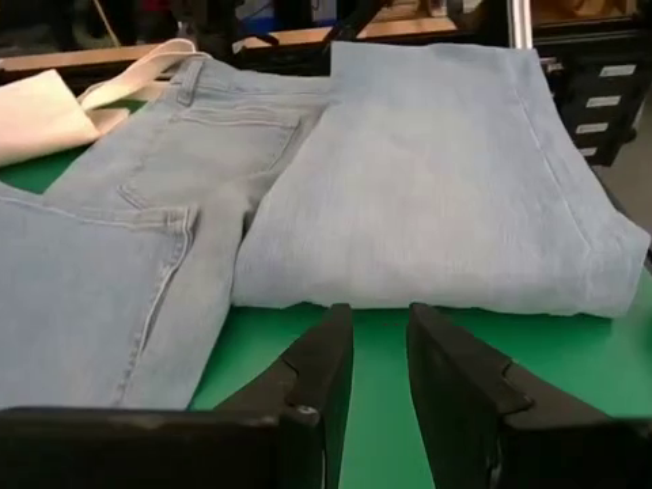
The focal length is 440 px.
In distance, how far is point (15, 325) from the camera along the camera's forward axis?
295 mm

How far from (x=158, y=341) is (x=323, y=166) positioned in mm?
175

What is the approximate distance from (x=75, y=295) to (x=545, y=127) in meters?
0.39

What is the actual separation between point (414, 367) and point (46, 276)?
1.049 ft

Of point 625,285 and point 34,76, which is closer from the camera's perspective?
point 625,285

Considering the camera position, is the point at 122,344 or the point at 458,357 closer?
the point at 458,357

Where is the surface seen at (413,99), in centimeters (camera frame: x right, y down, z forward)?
(8.2, -13.6, 41.4)

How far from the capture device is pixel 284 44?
631 mm

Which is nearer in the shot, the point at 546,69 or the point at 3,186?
the point at 3,186

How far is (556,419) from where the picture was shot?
0.182ft

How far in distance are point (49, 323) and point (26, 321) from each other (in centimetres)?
1.7

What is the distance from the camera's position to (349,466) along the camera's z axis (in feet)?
0.80

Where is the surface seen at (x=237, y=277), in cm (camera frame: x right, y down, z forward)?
(-6.0, 2.2, 29.5)

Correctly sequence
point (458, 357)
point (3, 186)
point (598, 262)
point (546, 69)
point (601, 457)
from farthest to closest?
point (546, 69) → point (3, 186) → point (598, 262) → point (458, 357) → point (601, 457)

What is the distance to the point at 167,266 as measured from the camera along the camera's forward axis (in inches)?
12.53

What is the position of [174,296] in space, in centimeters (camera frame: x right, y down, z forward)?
(-10.2, 3.5, 29.6)

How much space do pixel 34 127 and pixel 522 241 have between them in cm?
51.5

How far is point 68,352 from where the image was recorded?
11.11 inches

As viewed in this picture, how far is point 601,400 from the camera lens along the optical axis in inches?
10.36

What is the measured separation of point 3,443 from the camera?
36 mm

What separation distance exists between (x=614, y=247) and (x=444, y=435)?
24.6cm

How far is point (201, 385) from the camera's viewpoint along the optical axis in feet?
0.91

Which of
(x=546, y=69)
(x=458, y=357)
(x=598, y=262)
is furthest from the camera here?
(x=546, y=69)
